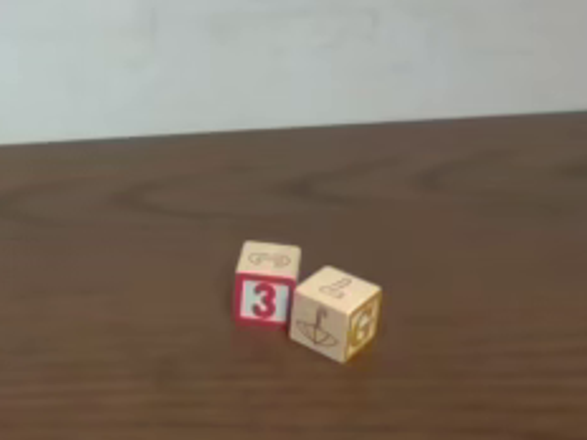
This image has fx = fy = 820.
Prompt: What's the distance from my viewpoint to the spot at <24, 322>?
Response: Approximately 40.0 cm.

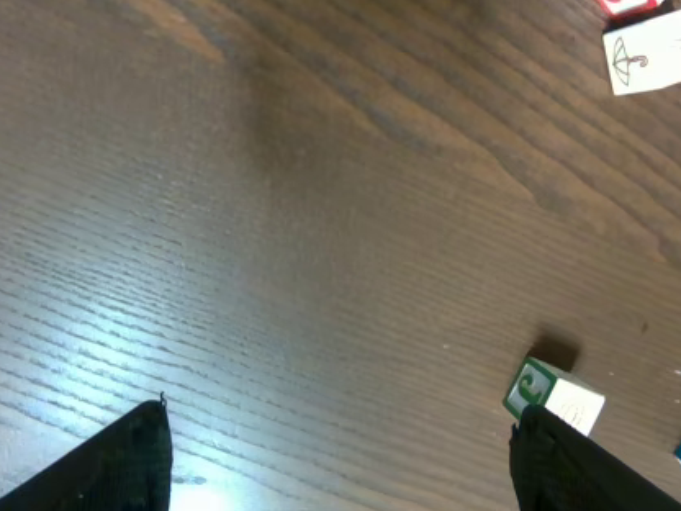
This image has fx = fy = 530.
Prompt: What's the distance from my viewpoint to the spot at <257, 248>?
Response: Approximately 24.1 cm.

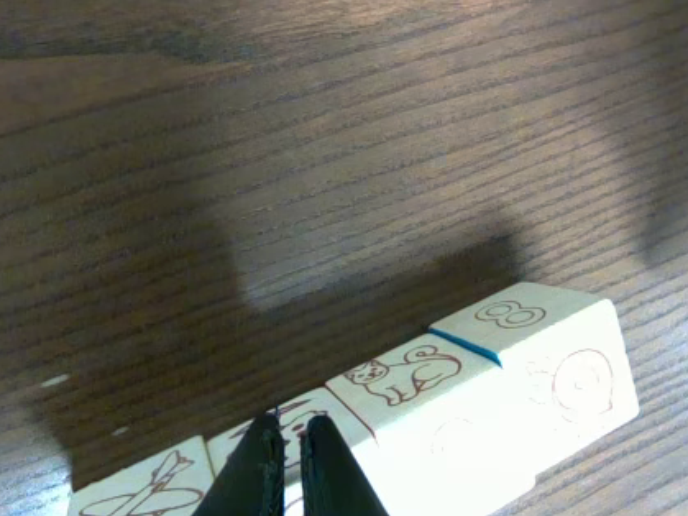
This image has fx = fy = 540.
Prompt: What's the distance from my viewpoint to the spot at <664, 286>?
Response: Approximately 16.7 cm.

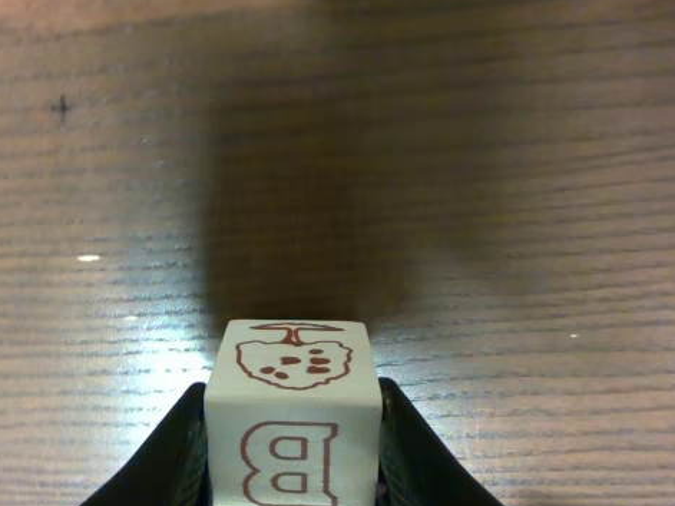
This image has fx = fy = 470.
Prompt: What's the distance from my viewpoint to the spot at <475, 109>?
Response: Approximately 10.5 cm.

